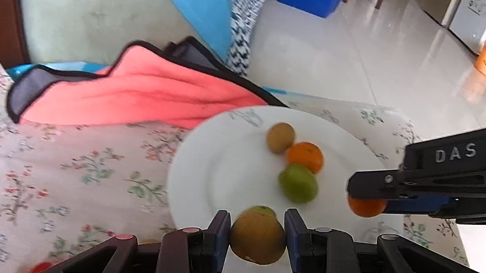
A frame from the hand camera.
In terms of distance to the camera, between the brownish-yellow fruit located at [280, 136] and the green fruit located at [299, 183] the larger belongs to the brownish-yellow fruit.
From the image, the width of the green fruit located at [299, 183] is estimated at 3 cm.
The breadth of the brownish-yellow fruit located at [280, 136] is about 3 cm.
The real-world distance between the brownish-yellow fruit located at [280, 136] and the green fruit located at [299, 183] is approximately 5 cm.
